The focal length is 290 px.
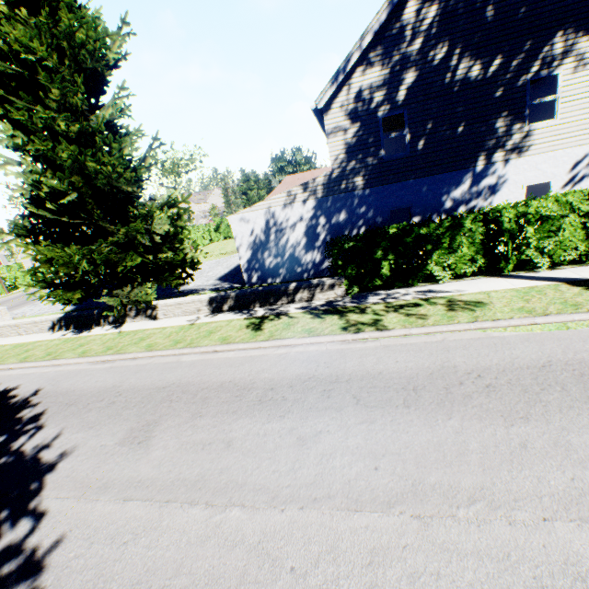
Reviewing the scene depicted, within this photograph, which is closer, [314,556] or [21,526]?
[314,556]

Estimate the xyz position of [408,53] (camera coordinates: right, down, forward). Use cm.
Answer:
(409, -867, 1061)

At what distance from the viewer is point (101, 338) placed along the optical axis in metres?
11.3

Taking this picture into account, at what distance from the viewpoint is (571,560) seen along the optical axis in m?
2.80

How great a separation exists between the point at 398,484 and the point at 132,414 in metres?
5.53

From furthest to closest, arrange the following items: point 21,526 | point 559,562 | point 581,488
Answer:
1. point 21,526
2. point 581,488
3. point 559,562

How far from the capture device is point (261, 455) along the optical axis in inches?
184

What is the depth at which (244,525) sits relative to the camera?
3693mm

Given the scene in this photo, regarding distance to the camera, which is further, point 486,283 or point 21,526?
point 486,283

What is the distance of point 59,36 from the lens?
897cm

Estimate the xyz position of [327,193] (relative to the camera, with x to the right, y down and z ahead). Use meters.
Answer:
(1.41, -4.35, 12.70)

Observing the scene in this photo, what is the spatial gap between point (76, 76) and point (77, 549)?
12.3 metres

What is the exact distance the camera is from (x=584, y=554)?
282 cm

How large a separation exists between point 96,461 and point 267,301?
6852 millimetres

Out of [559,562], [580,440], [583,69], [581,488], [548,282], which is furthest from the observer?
[583,69]

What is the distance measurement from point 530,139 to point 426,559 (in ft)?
44.6

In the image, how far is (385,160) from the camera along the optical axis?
468 inches

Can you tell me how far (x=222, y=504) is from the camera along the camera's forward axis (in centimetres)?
402

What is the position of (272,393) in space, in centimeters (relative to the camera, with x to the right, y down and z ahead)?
(-45, 207, 615)

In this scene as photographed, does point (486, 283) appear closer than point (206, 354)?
No

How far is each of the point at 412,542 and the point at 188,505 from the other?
2919 mm

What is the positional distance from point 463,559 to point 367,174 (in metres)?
12.0

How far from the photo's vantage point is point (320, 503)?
377 centimetres
